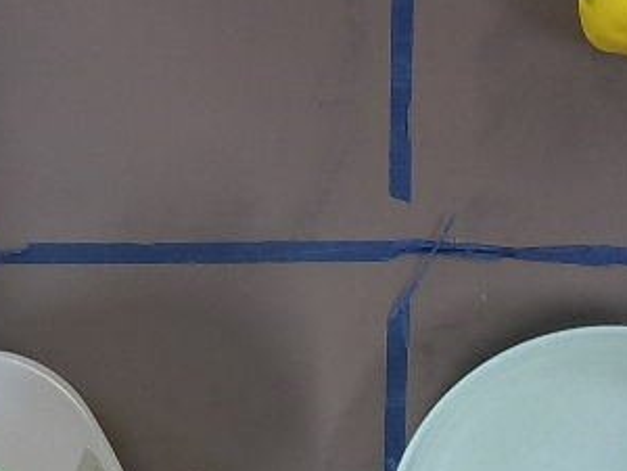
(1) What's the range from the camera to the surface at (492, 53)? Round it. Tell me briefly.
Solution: The estimated depth of the surface at (492, 53) from the camera is 17 inches.
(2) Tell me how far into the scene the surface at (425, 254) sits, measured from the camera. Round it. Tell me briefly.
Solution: Measured from the camera, the surface at (425, 254) is 18 inches away.
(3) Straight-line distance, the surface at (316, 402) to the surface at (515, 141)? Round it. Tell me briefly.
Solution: The surface at (316, 402) and the surface at (515, 141) sit about 6 inches from each other.
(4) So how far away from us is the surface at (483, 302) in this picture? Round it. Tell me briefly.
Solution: The surface at (483, 302) is at a depth of 18 inches.
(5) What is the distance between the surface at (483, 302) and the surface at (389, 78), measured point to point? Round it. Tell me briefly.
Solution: As the crow flies, the surface at (483, 302) to the surface at (389, 78) is 4 inches.
